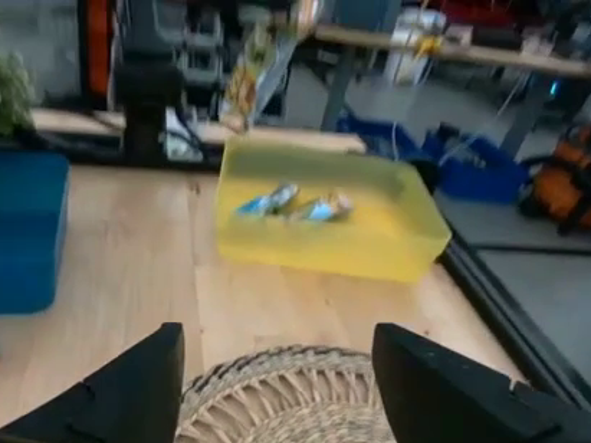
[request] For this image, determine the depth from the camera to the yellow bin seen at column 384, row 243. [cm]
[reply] 48.2 cm
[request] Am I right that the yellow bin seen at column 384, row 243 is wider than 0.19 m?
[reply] yes
